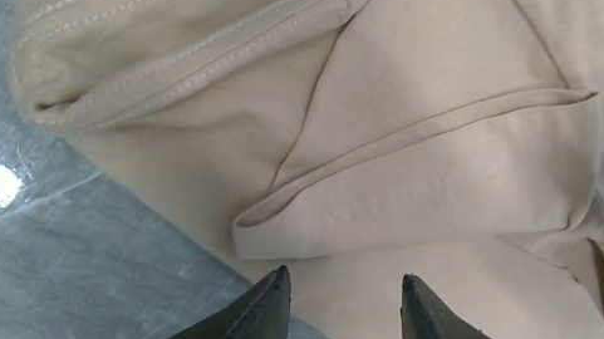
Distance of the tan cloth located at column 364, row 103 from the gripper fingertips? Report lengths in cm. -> 9.0
